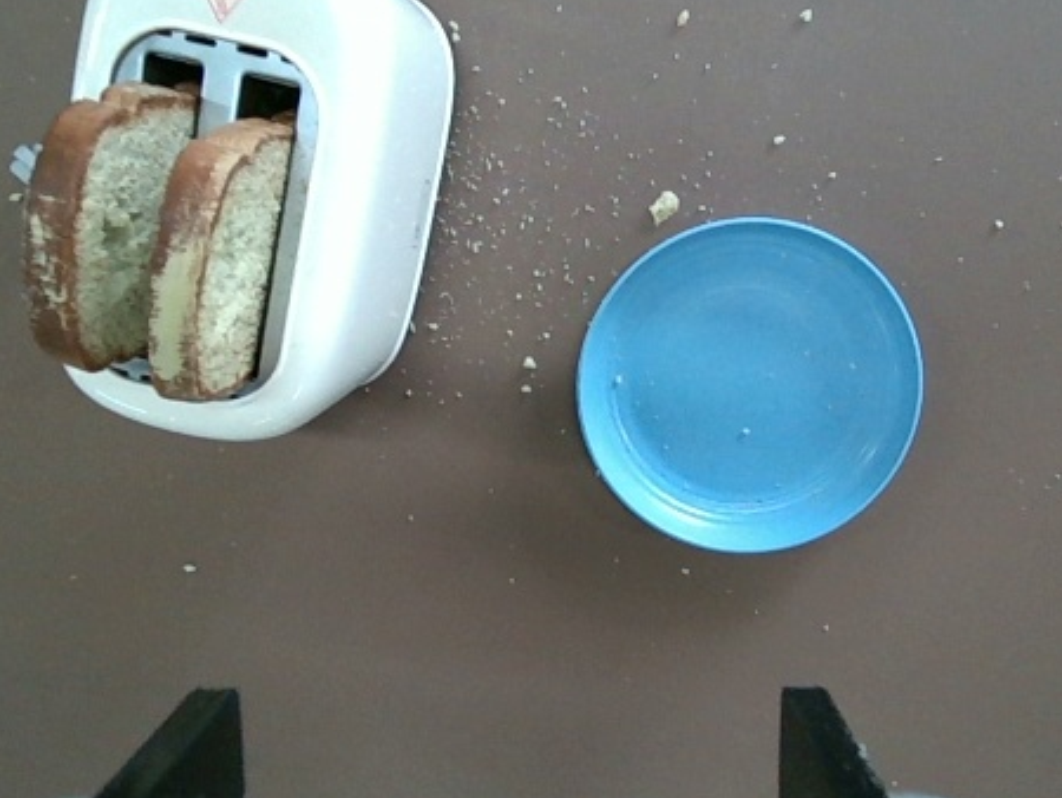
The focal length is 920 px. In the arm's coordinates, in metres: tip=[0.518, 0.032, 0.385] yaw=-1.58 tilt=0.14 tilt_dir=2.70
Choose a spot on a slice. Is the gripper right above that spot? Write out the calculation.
Slice: at (220, 211)
Spot straight below the gripper: (592, 331)
Gap right in the image ≈ -0.122 m
Gap up in the image ≈ 0.081 m
Image right, in the arm's axes = (cos(yaw), sin(yaw)) = (cos(-1.58), sin(-1.58)) = (-0.009, -1.000)
Image up, in the arm's axes = (-sin(yaw), cos(yaw)) = (1.000, -0.009)
Move = gap right · image right + gap up · image up = -0.122 · (-0.009, -1.000) + 0.081 · (1.000, -0.009) = (0.082, 0.121) m
New position = tip + move = (0.518, 0.032) + (0.082, 0.121) = (0.600, 0.153) m
Length of the move = √(0.082² + 0.121²) = 0.146 m
Lined up (within 0.02 m)? 0.146 ≥ 0.02, so no
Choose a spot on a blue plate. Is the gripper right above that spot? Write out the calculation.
Blue plate: at (749, 362)
Spot straight below the gripper: (592, 331)
Gap right in the image ≈ 0.091 m
Gap up in the image ≈ -0.023 m
Image right, in the arm's axes = (cos(yaw), sin(yaw)) = (cos(-1.58), sin(-1.58)) = (-0.009, -1.000)
Image up, in the arm's axes = (-sin(yaw), cos(yaw)) = (1.000, -0.009)
Move = gap right · image right + gap up · image up = 0.091 · (-0.009, -1.000) + (-0.023) · (1.000, -0.009) = (-0.024, -0.091) m
New position = tip + move = (0.518, 0.032) + (-0.024, -0.091) = (0.494, -0.059) m
Length of the move = √((-0.024)² + (-0.091)²) = 0.094 m
Lined up (within 0.02 m)? 0.094 ≥ 0.02, so no
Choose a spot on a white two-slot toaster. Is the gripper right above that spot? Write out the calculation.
White two-slot toaster: at (241, 8)
Spot straight below the gripper: (592, 331)
Gap right in the image ≈ -0.132 m
Gap up in the image ≈ 0.158 m
Image right, in the arm's axes = (cos(yaw), sin(yaw)) = (cos(-1.58), sin(-1.58)) = (-0.009, -1.000)
Image up, in the arm's axes = (-sin(yaw), cos(yaw)) = (1.000, -0.009)
Move = gap right · image right + gap up · image up = -0.132 · (-0.009, -1.000) + 0.158 · (1.000, -0.009) = (0.159, 0.131) m
New position = tip + move = (0.518, 0.032) + (0.159, 0.131) = (0.677, 0.163) m
Length of the move = √(0.159² + 0.131²) = 0.206 m
Lined up (within 0.02 m)? 0.206 ≥ 0.02, so no
